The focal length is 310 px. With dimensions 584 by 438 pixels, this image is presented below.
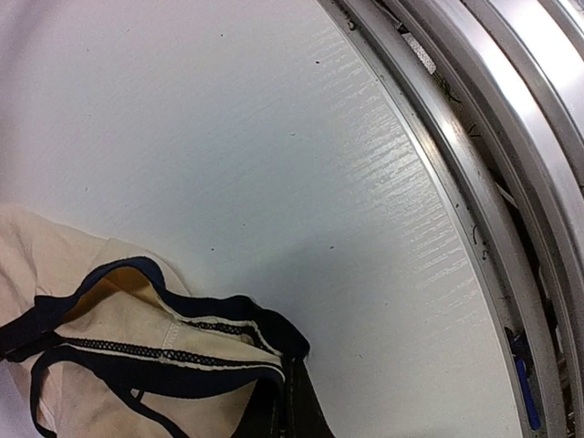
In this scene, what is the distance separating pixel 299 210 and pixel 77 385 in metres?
0.148

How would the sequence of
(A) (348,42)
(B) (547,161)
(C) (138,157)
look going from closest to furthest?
(B) (547,161)
(A) (348,42)
(C) (138,157)

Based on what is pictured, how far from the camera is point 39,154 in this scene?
14.3 cm

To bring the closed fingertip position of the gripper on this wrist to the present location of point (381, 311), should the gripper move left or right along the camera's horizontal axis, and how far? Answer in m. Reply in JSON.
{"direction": "right", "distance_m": 0.031}

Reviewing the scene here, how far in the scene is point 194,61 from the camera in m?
0.112

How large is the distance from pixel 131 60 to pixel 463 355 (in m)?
0.179

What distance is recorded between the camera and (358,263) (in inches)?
3.63

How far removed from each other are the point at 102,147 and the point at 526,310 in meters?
0.191

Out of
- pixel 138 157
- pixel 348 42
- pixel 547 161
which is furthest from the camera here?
pixel 138 157

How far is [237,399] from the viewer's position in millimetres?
99

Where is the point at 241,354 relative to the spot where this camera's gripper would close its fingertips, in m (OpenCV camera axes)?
(-0.014, -0.006, 0.002)

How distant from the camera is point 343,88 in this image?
0.095 meters

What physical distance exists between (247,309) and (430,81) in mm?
98

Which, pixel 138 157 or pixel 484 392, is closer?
pixel 484 392

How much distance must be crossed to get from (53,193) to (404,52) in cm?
17.7

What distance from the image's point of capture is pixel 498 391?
0.248 feet

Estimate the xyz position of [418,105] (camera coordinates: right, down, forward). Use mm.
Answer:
(45, -36, 93)

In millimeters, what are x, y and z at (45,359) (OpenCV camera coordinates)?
(-136, 83, 128)

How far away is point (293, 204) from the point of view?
0.099 meters

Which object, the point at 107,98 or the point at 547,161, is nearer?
the point at 547,161

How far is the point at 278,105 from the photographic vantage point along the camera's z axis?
10.1 centimetres

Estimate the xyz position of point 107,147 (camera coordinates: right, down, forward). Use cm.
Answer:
(-8.0, -3.0, 12.4)

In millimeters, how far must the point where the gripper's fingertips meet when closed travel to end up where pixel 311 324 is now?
20

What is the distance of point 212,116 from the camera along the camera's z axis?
0.356ft

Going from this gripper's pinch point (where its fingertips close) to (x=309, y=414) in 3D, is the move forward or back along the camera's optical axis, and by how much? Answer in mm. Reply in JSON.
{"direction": "back", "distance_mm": 31}

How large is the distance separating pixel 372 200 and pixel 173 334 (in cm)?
8.3
